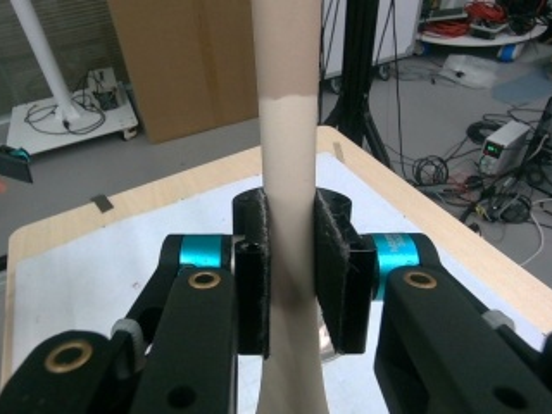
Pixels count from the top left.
<question>Distance of the spatula shaft at pixel (290, 130) relative to the point at (232, 26) in feet? A rough figure will do.</question>
<answer>6</answer>
<question>How far is the point at (95, 211) from me, looking through this camera in feet? A rough figure will do.</question>
<answer>2</answer>
<question>What depth does the camera see the point at (111, 28) at in feet? A rough figure will do.</question>
<answer>7</answer>
<question>distance the point at (111, 28) and the point at (204, 87)
I need it in feet. A rough figure will do.</question>
<answer>3</answer>
<question>Tell which is farther away: the spatula shaft at pixel (290, 130) or the point at (363, 83).</question>
<answer>point at (363, 83)</answer>
<question>Now find how far the point at (264, 238) is from the point at (95, 211). I need it in feet. A rough figure will do.</question>
<answer>2</answer>
